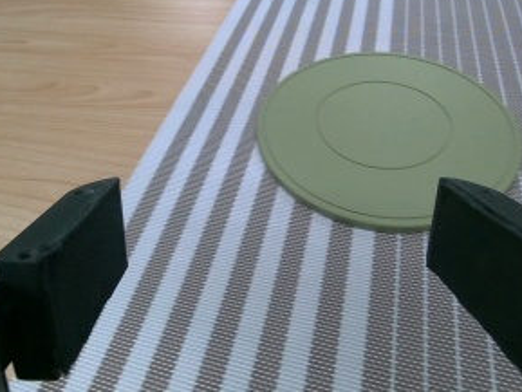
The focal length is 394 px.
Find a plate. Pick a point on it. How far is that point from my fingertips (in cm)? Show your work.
Where the fingertips would meet: at (276, 198), depth: about 11.2 cm
Plate: at (389, 140), depth: about 24.3 cm
Forward = object depth - fingertip depth = 24.3 - 11.2 = 13.1 cm
Right of the fingertips: about 8.1 cm
Down from the fingertips: about -2.8 cm
Total distance = sqrt(forward^2 + right^2 + down^2) = sqrt(13.1^2 + 8.1^2 + (-2.8)^2) = 15.7 cm
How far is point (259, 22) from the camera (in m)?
0.360
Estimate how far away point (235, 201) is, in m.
0.230
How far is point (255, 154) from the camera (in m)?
0.252
